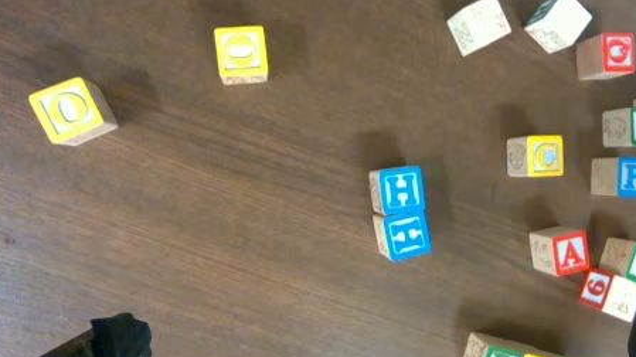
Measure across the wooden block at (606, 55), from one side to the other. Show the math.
True size ≈ 3.5 cm
Opposite edges: (606, 33), (606, 78)
Size in pixels = 78 - 33 = 45 px
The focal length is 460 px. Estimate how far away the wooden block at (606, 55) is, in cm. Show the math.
Distance = focal length × true size / size in pixels = 460 × 3.5 / 45 = 35.8 cm
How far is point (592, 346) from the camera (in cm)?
38.8
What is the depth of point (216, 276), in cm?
31.5
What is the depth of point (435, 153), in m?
0.353
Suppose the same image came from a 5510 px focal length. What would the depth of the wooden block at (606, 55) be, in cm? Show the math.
Distance = focal length × true size / size in pixels = 5510 × 3.5 / 45 = 428.6 cm
